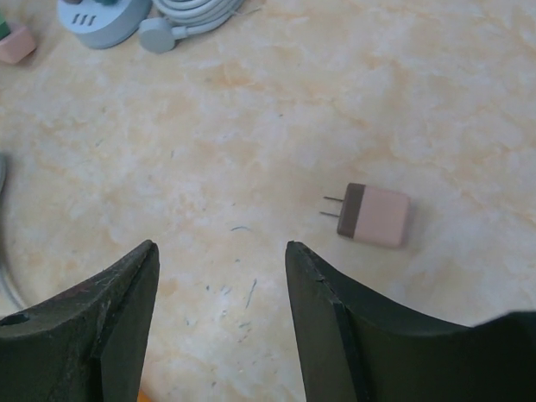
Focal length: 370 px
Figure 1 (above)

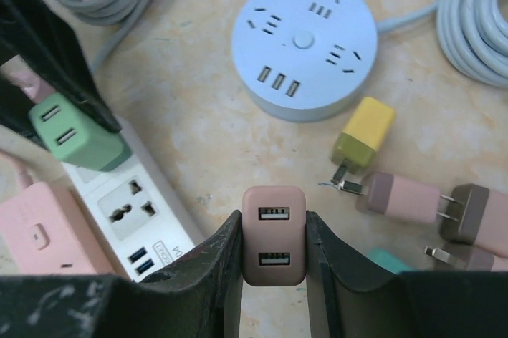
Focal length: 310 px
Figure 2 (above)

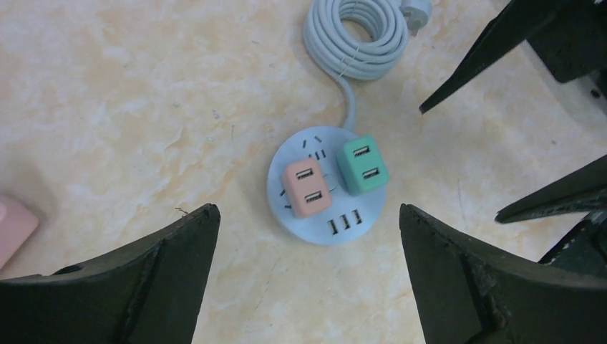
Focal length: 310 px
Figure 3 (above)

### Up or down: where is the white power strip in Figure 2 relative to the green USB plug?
down

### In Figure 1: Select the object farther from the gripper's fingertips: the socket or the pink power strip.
the pink power strip

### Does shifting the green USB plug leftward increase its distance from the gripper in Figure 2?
yes

